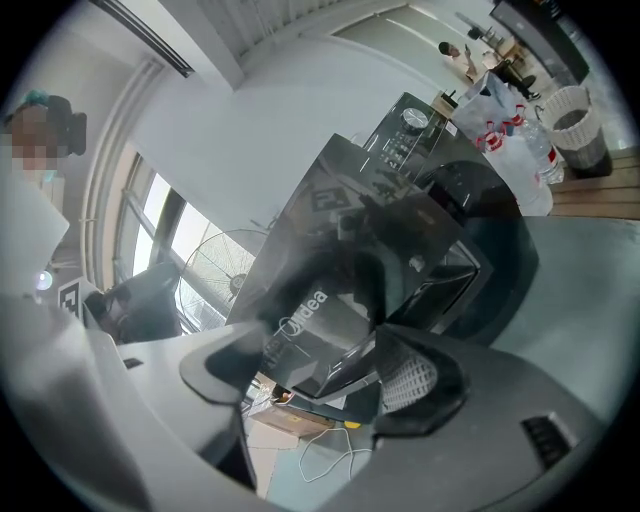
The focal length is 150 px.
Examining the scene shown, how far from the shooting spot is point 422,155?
0.27m

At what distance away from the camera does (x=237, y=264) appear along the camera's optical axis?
100.2 cm

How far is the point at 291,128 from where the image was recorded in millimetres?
973

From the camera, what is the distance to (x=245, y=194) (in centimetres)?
107.1

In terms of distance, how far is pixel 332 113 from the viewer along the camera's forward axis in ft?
3.07

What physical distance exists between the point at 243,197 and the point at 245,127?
630 millimetres

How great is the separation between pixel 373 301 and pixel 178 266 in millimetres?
2439

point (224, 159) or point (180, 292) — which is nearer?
point (224, 159)

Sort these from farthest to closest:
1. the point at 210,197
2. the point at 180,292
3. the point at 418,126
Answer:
the point at 180,292
the point at 210,197
the point at 418,126

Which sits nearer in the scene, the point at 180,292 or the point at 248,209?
the point at 248,209

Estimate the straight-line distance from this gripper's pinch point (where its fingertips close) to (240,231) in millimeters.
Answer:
1199

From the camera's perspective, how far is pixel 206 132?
1007 millimetres

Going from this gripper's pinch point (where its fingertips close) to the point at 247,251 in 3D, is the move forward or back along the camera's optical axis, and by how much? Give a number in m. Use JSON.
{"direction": "forward", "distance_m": 1.017}

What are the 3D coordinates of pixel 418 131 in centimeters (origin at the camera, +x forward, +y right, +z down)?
(25.8, 22.9, -27.9)

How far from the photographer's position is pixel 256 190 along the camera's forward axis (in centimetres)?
106.1

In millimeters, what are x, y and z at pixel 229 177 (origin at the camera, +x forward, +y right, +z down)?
(1059, -737, -606)

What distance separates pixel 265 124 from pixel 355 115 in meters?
0.72

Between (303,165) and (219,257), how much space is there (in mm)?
925

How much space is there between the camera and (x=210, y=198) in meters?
1.10

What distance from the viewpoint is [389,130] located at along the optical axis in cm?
27.2

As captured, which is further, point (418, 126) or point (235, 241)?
point (235, 241)

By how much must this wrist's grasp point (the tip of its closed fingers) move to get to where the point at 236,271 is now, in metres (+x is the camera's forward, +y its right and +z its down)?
(0.850, -0.563, 0.083)

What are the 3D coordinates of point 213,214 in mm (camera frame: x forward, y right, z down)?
(1114, -902, -315)

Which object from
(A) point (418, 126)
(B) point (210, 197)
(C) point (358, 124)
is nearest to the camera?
(A) point (418, 126)

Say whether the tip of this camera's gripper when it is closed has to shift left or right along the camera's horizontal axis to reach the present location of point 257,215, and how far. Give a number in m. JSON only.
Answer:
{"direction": "left", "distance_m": 0.467}

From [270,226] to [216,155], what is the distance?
844 mm

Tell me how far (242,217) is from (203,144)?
87.9cm
